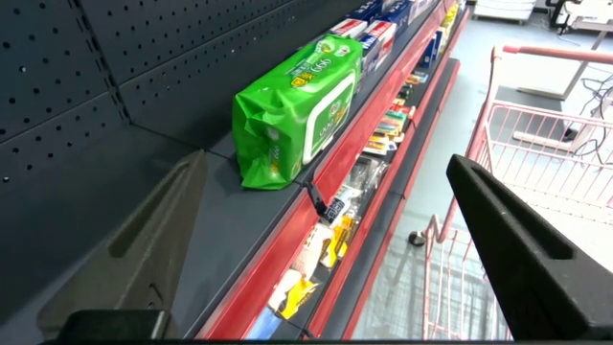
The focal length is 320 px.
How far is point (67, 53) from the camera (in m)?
0.381
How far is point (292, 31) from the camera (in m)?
0.748
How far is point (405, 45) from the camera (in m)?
0.675
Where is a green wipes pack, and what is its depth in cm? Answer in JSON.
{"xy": [302, 105], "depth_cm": 29.9}
